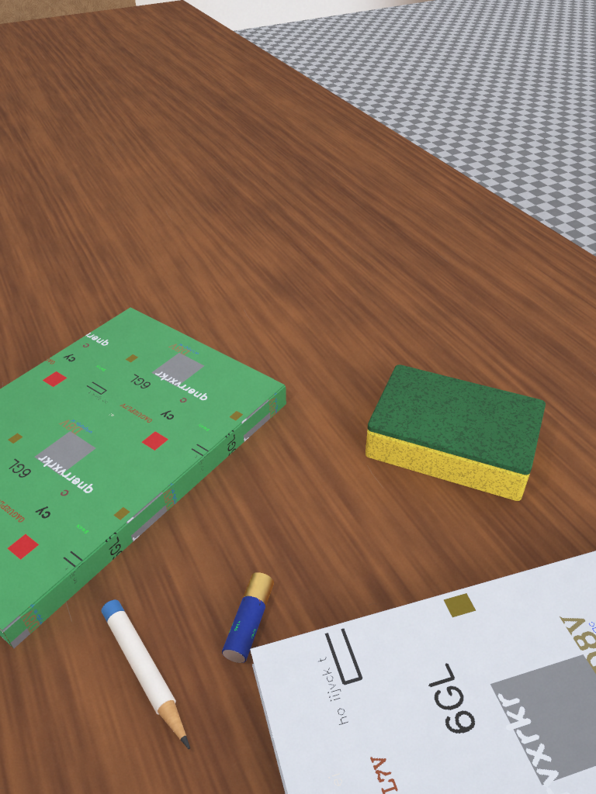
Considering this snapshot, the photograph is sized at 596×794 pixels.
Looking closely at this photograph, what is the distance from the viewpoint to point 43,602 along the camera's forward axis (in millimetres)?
387

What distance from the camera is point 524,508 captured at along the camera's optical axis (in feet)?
1.482

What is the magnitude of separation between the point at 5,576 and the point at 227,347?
0.854 ft

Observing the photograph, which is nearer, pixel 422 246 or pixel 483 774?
pixel 483 774

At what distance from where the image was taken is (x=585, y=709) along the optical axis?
337mm

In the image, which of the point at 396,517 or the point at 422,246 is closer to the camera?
the point at 396,517

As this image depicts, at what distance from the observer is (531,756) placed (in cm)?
32.1

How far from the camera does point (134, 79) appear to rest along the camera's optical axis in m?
1.084

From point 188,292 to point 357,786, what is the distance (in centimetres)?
44.9

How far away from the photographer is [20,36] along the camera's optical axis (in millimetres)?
1265

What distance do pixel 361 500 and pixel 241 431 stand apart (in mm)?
99

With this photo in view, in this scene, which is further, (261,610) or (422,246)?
(422,246)

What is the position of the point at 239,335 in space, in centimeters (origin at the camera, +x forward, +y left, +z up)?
(59.2, 5.1, 5.4)

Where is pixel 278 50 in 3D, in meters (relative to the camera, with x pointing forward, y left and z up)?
(4.091, 0.119, 2.082)

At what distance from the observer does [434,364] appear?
1.842ft

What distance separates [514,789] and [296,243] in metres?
0.529

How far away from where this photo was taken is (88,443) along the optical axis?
1.546 ft

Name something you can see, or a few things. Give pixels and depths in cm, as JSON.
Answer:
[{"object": "marker", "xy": [143, 667], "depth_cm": 36.2}, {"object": "battery", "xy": [247, 618], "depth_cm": 38.0}]
